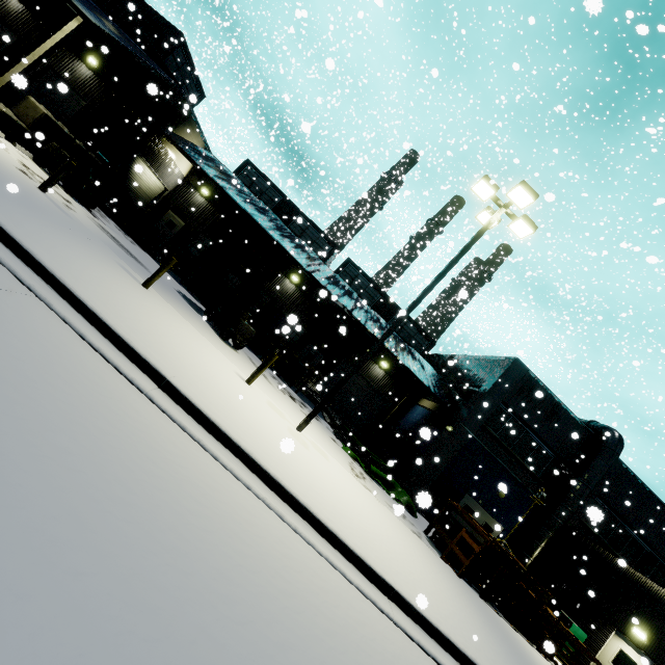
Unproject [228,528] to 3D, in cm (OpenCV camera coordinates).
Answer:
(-116, 217, 369)

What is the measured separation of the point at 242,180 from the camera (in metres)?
28.5

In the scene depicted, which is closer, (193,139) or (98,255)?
(98,255)

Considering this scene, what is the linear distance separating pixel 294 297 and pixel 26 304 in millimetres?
21201

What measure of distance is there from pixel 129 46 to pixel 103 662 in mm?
22411

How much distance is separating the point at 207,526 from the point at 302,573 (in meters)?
1.52

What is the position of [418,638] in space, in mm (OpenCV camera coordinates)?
(1301, 4645, 5047)

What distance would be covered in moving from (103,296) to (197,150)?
20.4 meters

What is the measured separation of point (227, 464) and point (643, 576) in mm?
19822

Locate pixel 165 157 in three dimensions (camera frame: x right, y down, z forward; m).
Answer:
(-10.92, -11.46, 21.77)

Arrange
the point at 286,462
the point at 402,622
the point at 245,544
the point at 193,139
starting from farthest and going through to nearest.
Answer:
the point at 193,139
the point at 286,462
the point at 402,622
the point at 245,544

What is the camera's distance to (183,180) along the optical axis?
81.4 feet

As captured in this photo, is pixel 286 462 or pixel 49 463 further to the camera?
pixel 286 462

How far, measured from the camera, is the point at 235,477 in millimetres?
4840

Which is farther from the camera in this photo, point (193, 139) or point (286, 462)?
point (193, 139)

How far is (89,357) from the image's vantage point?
14.5 feet

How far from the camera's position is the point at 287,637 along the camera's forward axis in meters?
3.03

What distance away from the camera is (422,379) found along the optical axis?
20.2 metres

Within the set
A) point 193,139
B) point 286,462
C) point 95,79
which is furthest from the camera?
point 193,139

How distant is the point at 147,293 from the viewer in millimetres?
9141

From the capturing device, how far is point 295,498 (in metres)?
5.30

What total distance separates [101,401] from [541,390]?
70.9ft

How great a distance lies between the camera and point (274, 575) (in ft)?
12.0
